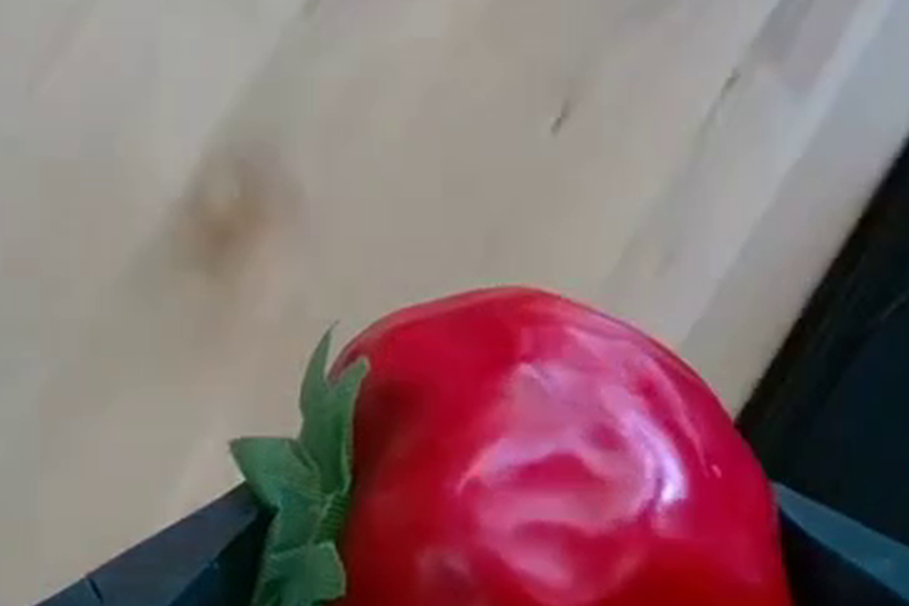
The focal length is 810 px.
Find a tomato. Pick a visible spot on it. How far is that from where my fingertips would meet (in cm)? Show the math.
Where the fingertips would meet: pixel (483, 518), depth ≈ 11.0 cm
Tomato: pixel (527, 554), depth ≈ 7.2 cm
Ahead = object depth − fingertip depth = 7.2 − 11.0 = -3.8 cm
Right of the fingertips ≈ 0.0 cm
Down from the fingertips ≈ -0.3 cm
Distance = √(ahead² + right² + down²) = √((-3.8)² + 0.0² + (-0.3)²) = 3.8 cm
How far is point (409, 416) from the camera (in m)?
0.081
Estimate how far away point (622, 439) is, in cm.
7.8
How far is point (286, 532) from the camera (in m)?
0.083
